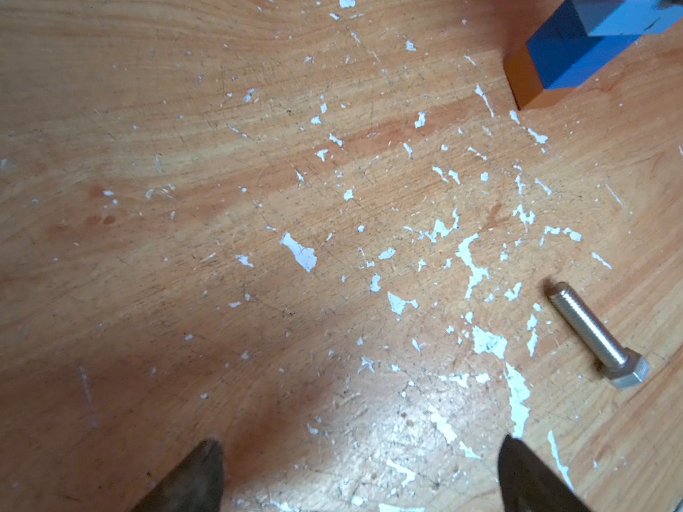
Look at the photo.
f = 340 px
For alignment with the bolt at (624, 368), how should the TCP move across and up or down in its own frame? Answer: Shift 154 mm right and 51 mm down.
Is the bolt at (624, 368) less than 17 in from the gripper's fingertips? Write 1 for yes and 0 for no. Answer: 1
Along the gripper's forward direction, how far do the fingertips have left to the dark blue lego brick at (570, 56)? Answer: 158 mm more.
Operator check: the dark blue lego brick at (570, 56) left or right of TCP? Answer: Right, no doubt.
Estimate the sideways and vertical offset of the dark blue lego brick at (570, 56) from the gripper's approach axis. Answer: It's 121 mm right and 100 mm up.
